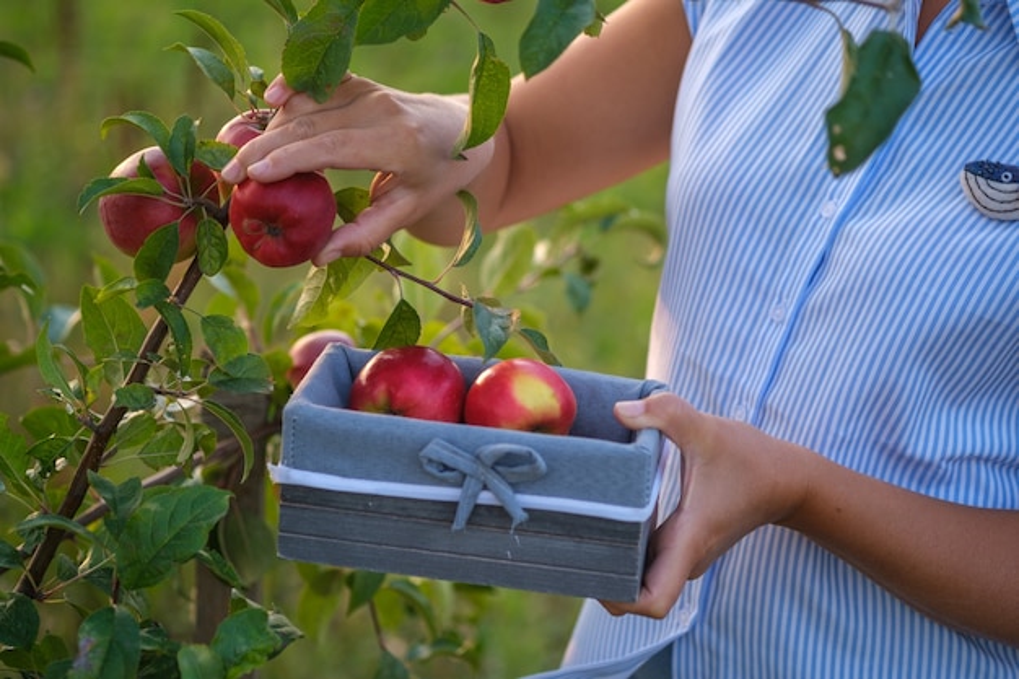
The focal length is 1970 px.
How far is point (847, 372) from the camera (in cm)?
145.2
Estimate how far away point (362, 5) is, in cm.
122.4
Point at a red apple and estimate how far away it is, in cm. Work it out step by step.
Position in the image: (411, 385)
Opposite edges: (354, 381), (466, 388)
Size in the image = sqrt((466 - 354)^2 + (388 - 381)^2) = 112 px
Actual size ≈ 7.5 cm
Depth = focal length * actual size / size in the image = 1970 * 7.5 / 112 = 131.9 cm
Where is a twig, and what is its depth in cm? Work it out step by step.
Position in the image: (101, 443)
Opposite edges: (23, 593), (196, 258)
Size in the image = sqrt((196 - 23)^2 + (593 - 258)^2) = 377 px
Actual size ≈ 25.1 cm
Depth = focal length * actual size / size in the image = 1970 * 25.1 / 377 = 131.2 cm
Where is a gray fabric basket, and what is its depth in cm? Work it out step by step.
Position in the image: (466, 508)
Opposite edges: (271, 469), (651, 508)
Size in the image = sqrt((651 - 271)^2 + (508 - 469)^2) = 382 px
Actual size ≈ 23.9 cm
Depth = focal length * actual size / size in the image = 1970 * 23.9 / 382 = 123.3 cm
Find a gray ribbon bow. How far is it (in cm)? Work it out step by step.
Position in the image: (484, 474)
Opposite edges: (422, 464), (544, 474)
Size in the image = sqrt((544 - 422)^2 + (474 - 464)^2) = 122 px
Actual size ≈ 7.5 cm
Depth = focal length * actual size / size in the image = 1970 * 7.5 / 122 = 121.1 cm
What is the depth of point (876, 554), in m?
1.418
